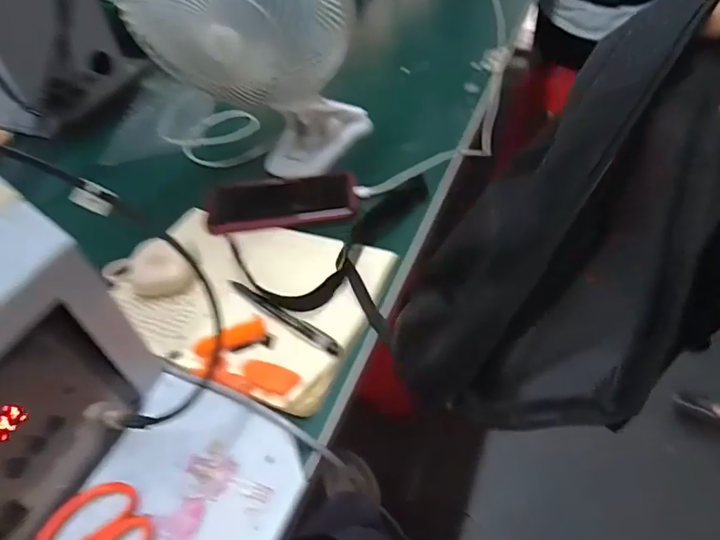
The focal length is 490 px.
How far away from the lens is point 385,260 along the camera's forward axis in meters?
0.478

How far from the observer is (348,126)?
2.018ft

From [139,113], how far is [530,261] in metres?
0.644

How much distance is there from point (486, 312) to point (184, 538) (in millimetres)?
242

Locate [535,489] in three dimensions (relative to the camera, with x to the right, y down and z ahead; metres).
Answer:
(0.405, 0.504, 1.158)

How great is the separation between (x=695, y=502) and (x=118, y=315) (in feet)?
3.529

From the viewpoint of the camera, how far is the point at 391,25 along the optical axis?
3.154ft

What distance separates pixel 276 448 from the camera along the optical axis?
1.167 feet

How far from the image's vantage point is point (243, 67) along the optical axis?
45.4cm

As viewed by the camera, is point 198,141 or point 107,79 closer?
point 198,141

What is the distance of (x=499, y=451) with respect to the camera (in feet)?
4.023

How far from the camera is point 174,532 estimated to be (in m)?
0.325

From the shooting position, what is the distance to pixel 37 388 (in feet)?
1.052

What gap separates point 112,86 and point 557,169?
2.393ft

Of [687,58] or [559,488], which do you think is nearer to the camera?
[687,58]

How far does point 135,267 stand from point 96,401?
158mm

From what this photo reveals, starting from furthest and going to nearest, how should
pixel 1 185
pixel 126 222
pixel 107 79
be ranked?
pixel 107 79 > pixel 126 222 > pixel 1 185

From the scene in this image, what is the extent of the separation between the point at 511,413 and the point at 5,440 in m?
0.310

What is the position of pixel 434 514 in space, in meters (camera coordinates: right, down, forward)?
(0.138, 0.456, 0.936)

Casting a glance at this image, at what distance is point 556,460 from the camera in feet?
3.760

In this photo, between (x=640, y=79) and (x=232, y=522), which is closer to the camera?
(x=640, y=79)

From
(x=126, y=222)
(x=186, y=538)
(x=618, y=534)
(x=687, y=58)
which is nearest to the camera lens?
(x=687, y=58)

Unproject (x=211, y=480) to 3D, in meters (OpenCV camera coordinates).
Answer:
(-0.104, 0.146, 0.346)
